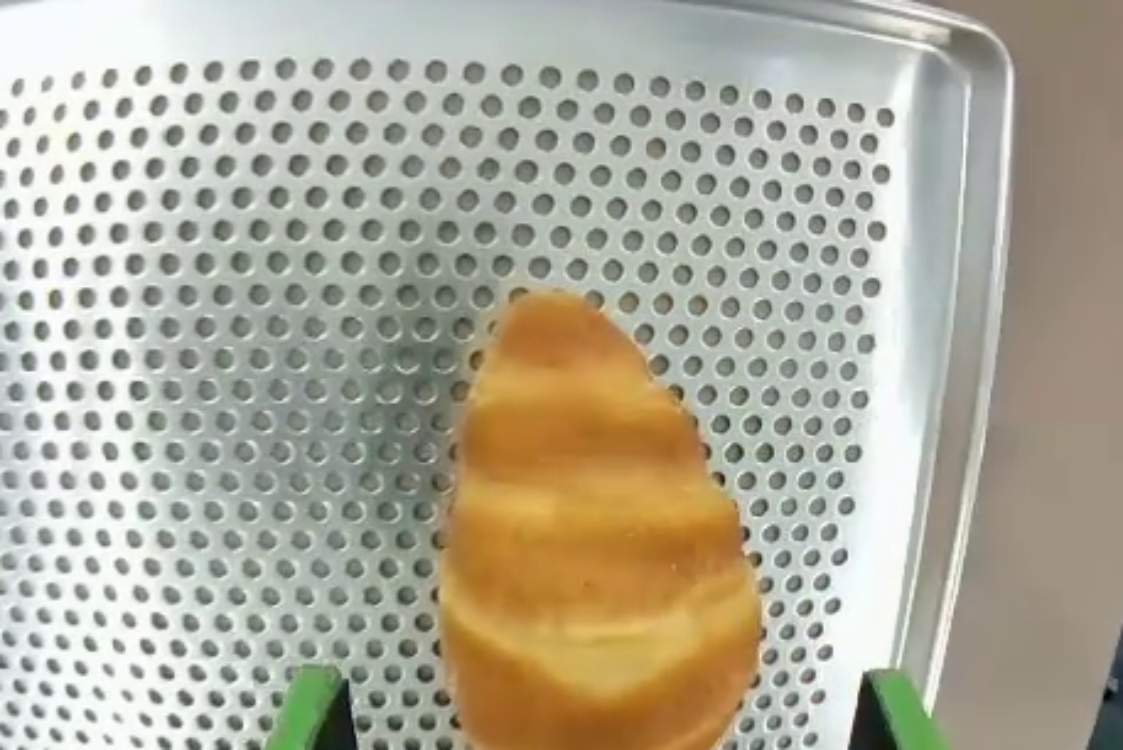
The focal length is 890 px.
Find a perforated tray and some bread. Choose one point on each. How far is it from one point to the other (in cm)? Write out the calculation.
Perforated tray: pixel (180, 225), depth: about 17.3 cm
Bread: pixel (600, 606), depth: about 16.1 cm
Gap in the image plane: about 11.9 cm
Depth gap = 17.3 - 16.1 = 1.2 cm
Straight-line distance = sqrt(gap in the image plane^2 + depth gap^2) = sqrt(11.9^2 + 1.2^2) = 12.0 cm
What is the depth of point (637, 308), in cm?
19.7
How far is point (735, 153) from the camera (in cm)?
19.2
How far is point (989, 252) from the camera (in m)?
0.200
